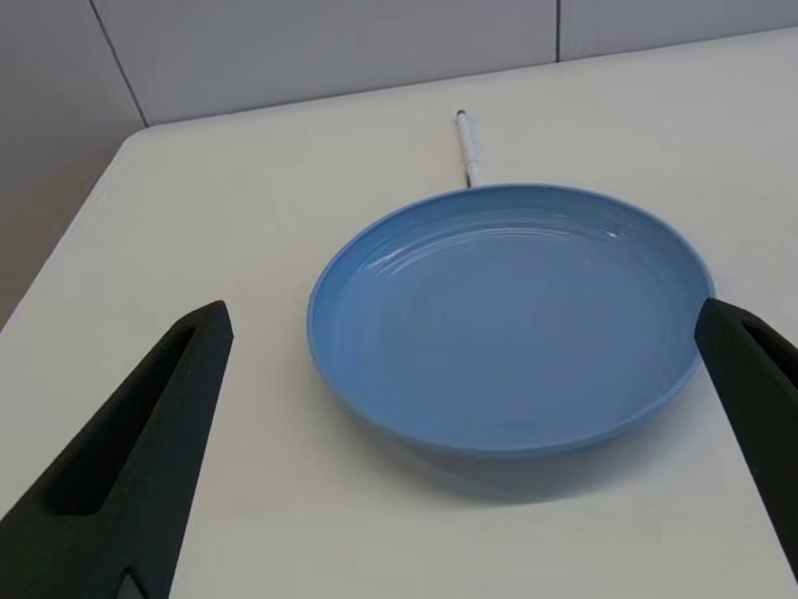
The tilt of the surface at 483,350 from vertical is 88°.
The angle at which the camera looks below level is 39°.
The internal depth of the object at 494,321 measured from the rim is 2.3 centimeters.
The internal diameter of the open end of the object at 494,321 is 19.0 centimeters.
